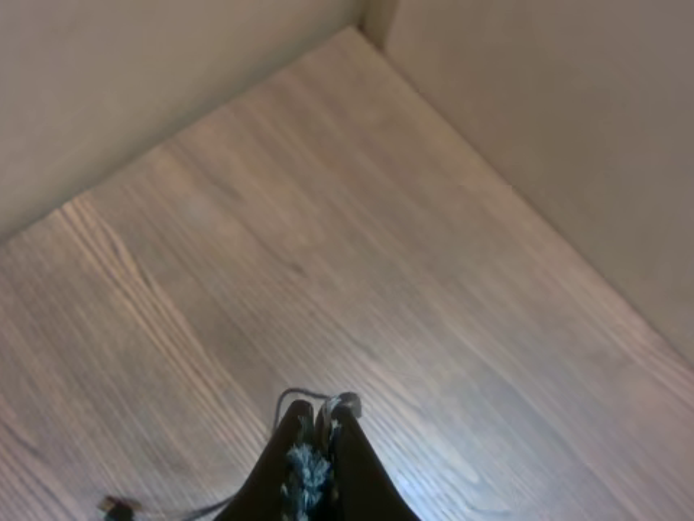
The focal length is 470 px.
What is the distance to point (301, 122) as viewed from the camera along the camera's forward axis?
0.54m

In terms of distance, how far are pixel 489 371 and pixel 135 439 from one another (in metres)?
0.35

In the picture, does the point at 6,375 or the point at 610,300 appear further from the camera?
the point at 610,300

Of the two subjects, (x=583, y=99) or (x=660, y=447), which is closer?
(x=583, y=99)

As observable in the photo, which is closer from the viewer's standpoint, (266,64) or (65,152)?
(65,152)

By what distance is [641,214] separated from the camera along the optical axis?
0.45 metres

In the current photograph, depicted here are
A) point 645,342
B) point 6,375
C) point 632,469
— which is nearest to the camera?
point 6,375

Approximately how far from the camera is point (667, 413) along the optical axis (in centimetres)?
49.8

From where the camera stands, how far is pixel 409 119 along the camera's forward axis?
22.27 inches

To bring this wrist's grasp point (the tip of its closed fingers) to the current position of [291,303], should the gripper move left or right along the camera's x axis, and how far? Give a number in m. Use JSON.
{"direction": "left", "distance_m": 0.052}

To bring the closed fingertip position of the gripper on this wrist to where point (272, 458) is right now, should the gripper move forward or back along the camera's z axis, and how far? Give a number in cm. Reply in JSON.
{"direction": "back", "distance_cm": 2.6}

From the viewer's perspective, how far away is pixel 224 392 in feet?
1.43

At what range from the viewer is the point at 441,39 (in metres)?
0.51

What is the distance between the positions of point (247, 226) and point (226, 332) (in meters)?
0.11

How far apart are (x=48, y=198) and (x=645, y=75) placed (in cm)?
54.5

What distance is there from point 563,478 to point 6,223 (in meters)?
0.59

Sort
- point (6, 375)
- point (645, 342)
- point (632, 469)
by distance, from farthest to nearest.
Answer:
point (645, 342)
point (632, 469)
point (6, 375)

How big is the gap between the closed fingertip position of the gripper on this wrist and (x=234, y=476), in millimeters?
371

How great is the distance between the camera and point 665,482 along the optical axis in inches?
18.71

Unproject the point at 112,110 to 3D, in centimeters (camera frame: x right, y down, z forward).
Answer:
(-22.2, -14.1, 43.3)

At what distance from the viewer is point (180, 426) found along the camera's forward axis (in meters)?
0.42

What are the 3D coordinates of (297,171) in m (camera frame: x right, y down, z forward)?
(-0.056, -0.099, 0.521)

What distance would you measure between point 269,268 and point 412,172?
0.20 metres

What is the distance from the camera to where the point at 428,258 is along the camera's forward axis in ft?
1.68

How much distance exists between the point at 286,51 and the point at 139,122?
20.0 cm

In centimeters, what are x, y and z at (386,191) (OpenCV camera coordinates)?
(4.4, -7.7, 53.0)

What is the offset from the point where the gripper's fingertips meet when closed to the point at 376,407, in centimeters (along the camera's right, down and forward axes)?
(3.3, 10.8, 35.9)
